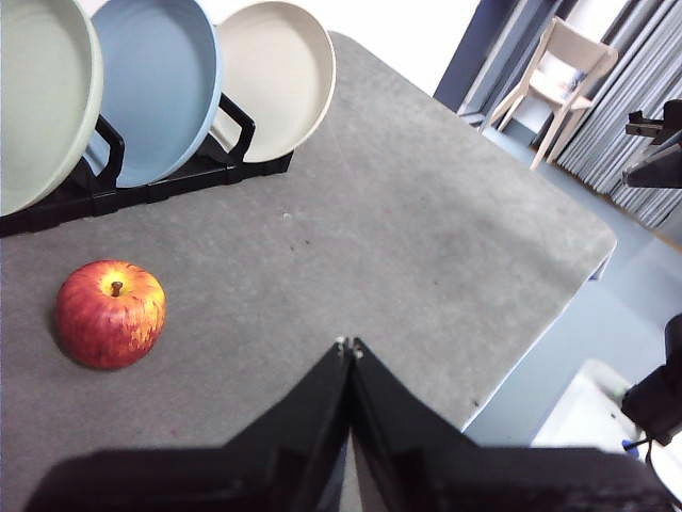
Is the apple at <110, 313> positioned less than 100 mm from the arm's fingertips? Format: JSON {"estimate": false}
